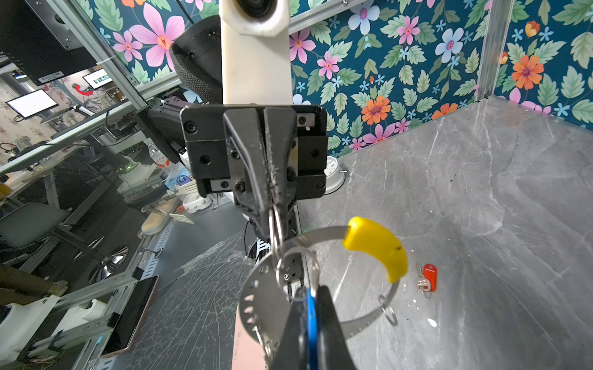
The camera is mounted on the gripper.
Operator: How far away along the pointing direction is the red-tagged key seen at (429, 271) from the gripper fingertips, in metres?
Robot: 0.206m
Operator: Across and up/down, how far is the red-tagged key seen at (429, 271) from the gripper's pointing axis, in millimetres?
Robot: right 220mm / down 228mm
